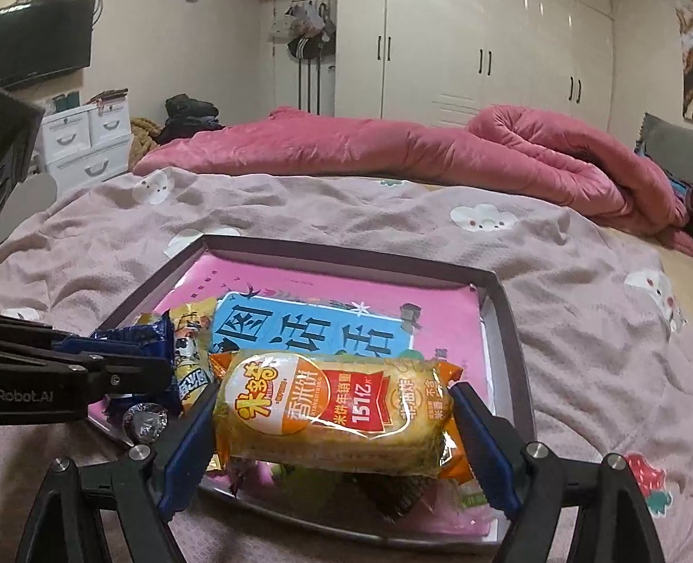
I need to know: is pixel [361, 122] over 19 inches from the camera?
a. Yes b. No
a
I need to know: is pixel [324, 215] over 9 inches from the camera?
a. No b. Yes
b
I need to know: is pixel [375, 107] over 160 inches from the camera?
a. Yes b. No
b
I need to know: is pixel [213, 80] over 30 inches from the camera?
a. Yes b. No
a
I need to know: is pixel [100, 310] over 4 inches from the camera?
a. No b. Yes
b
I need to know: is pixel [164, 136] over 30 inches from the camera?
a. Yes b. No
a
